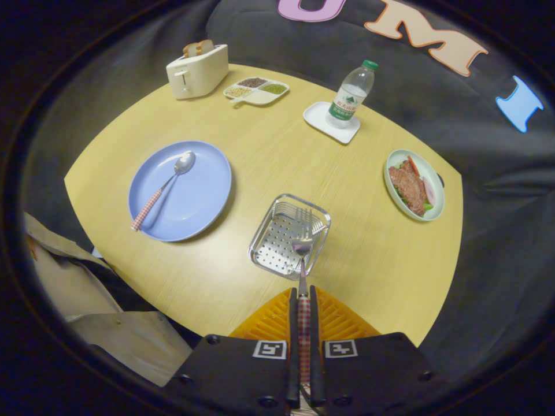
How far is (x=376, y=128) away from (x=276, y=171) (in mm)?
339

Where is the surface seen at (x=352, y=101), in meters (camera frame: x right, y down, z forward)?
(0.149, -0.268, 0.324)

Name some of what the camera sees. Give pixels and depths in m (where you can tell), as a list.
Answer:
- pale green plate [413,185]: 0.344 m
- clear plastic bottle [352,94]
- white divided dish [255,91]: 0.434 m
- cream toaster [198,71]
- perforated wire cutlery holder [278,242]
- blue plate [203,203]: 0.324 m

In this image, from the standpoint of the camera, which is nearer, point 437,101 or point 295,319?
point 295,319

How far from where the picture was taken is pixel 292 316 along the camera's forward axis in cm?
9.4

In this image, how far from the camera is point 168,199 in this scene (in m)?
0.323

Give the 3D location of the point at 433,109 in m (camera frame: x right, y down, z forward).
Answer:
(0.492, -0.394, 0.378)

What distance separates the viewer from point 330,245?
0.321 meters

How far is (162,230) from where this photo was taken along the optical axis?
0.295 m

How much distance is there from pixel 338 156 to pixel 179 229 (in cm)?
36.3

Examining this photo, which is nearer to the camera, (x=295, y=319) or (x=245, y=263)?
(x=295, y=319)

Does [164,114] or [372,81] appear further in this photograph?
[164,114]

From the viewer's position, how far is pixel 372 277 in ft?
0.991

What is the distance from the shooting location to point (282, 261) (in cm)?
30.0

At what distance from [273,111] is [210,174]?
251 mm

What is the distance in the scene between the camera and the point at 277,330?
8.0 centimetres

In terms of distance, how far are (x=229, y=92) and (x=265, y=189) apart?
14.41 inches

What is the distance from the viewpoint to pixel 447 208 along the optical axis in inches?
14.57
